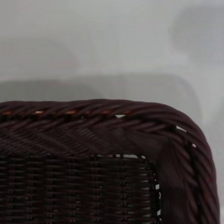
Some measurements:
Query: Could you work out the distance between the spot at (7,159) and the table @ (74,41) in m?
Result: Around 0.138 m
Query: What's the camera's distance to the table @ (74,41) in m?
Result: Around 0.303 m
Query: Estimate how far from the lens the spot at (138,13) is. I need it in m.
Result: Around 0.304 m
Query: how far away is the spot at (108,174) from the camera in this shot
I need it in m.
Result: Around 0.262 m
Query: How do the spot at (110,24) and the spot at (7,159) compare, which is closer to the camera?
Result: The spot at (7,159)
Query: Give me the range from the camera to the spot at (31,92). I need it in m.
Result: Around 0.297 m
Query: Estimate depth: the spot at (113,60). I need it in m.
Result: Around 0.298 m
